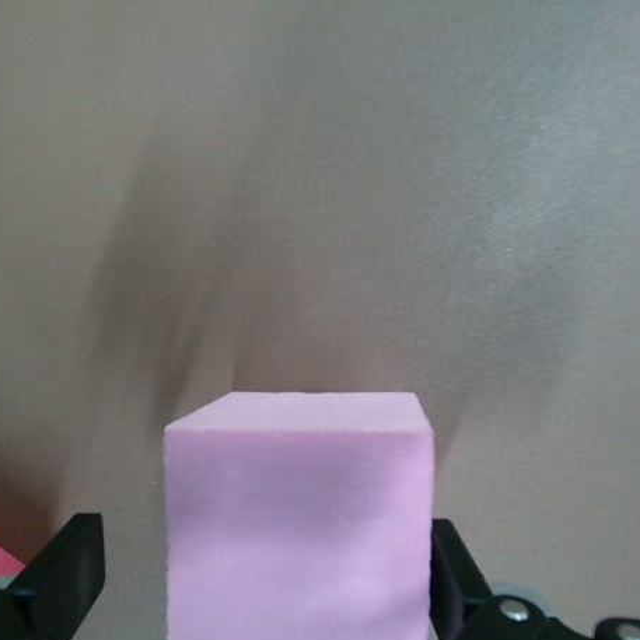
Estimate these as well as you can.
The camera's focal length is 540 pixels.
| the pink block @ (301, 493) vertical offset from gripper line, end-effector frame | up by 32 millimetres |
| lateral gap from the jaws to the pink block @ (301, 493) | right by 11 millimetres |
